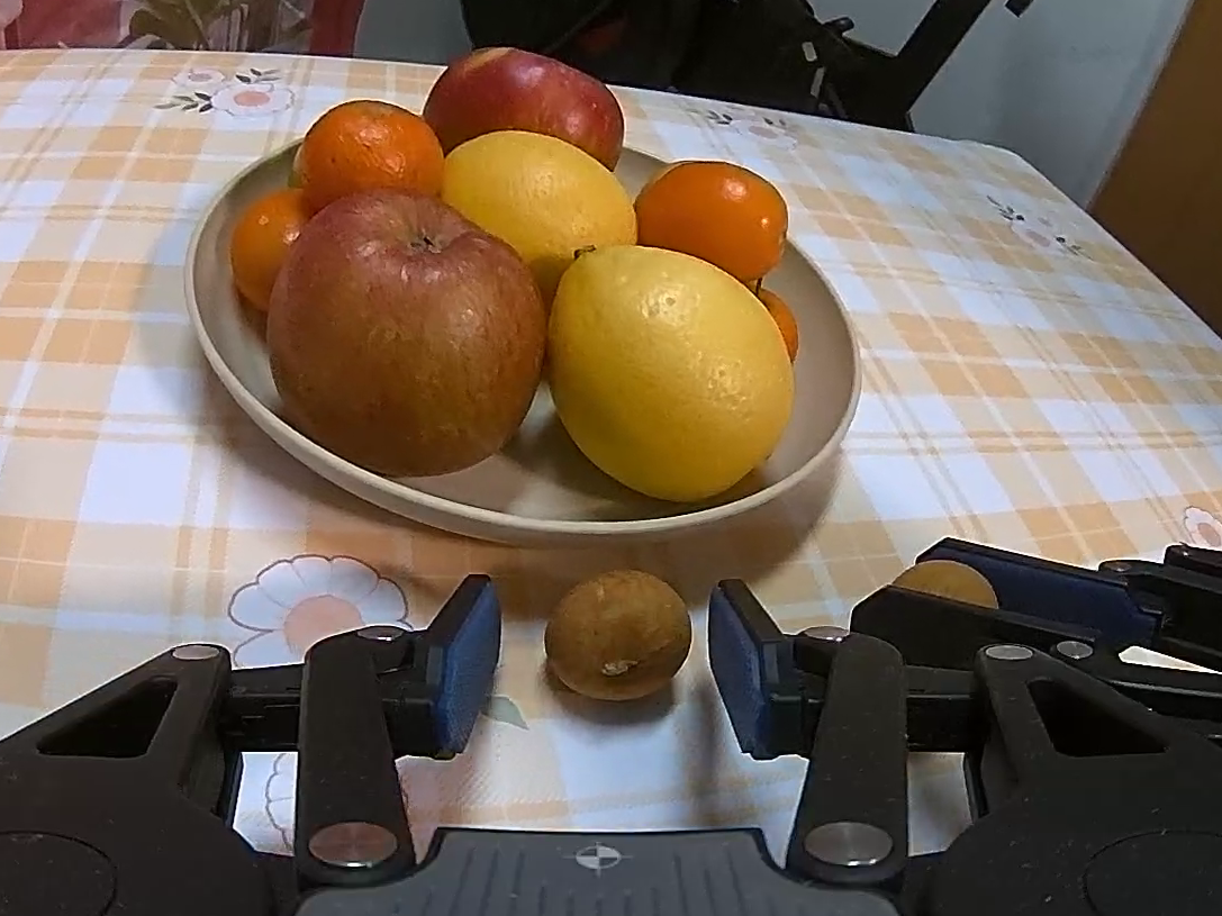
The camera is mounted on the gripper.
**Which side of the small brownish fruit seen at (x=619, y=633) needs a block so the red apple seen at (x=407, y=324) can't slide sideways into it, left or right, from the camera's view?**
Left

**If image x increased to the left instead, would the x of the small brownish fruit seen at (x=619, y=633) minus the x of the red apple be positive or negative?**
Negative

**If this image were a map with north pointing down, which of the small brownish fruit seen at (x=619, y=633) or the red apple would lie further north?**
The small brownish fruit

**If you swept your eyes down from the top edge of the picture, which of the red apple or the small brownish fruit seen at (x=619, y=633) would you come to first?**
The red apple

